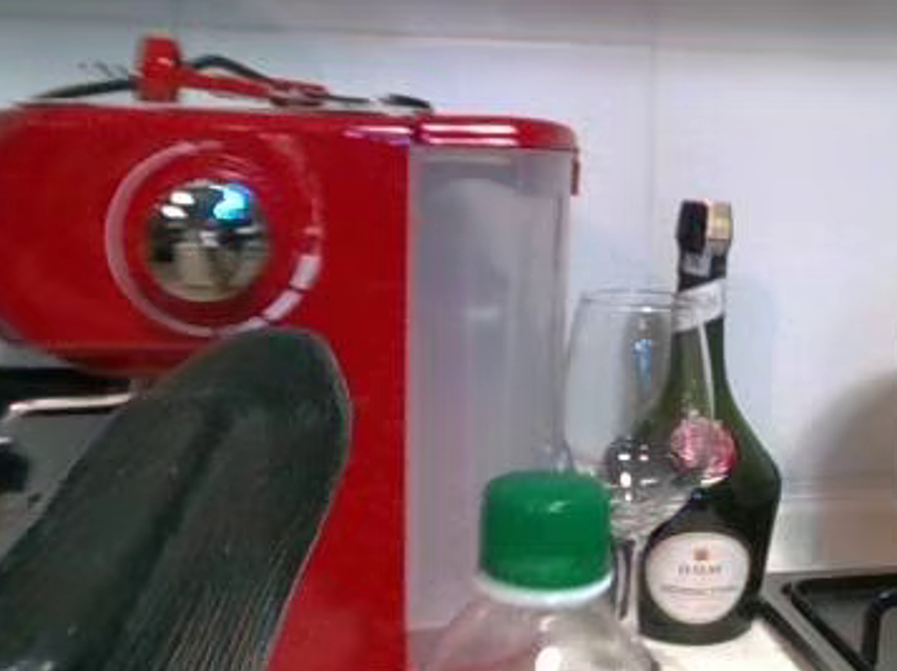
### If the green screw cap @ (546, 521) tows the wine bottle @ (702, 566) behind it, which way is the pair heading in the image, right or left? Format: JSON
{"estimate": "left"}

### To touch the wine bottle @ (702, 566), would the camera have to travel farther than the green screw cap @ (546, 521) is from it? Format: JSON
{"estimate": "yes"}

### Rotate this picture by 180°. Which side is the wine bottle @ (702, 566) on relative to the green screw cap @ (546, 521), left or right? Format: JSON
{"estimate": "left"}

